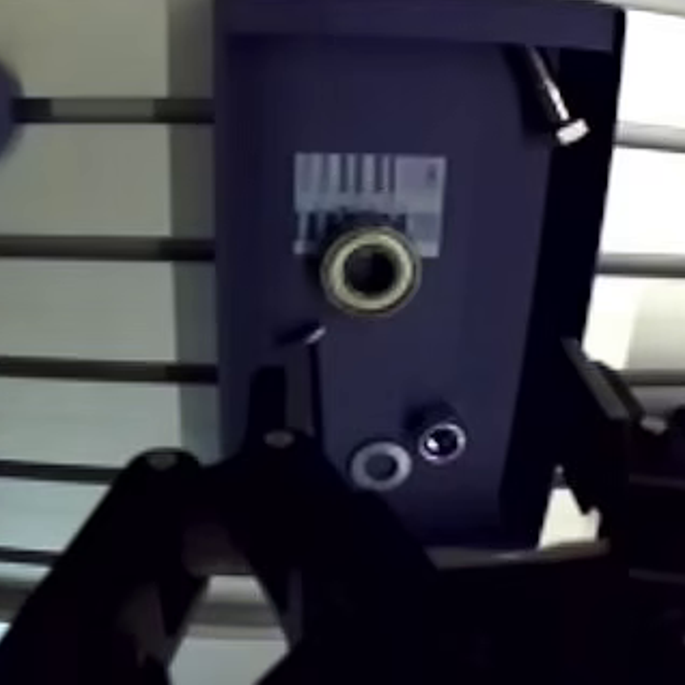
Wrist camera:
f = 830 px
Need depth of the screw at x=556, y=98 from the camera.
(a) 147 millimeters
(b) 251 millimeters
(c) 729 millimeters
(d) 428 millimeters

(b) 251 millimeters

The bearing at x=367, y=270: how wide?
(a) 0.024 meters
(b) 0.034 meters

(b) 0.034 meters

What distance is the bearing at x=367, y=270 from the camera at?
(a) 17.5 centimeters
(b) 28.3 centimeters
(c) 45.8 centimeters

(b) 28.3 centimeters

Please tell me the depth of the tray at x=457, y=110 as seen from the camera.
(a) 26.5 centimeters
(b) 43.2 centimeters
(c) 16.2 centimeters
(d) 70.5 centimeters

(a) 26.5 centimeters

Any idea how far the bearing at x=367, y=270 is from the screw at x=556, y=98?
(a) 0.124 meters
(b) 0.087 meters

(b) 0.087 meters

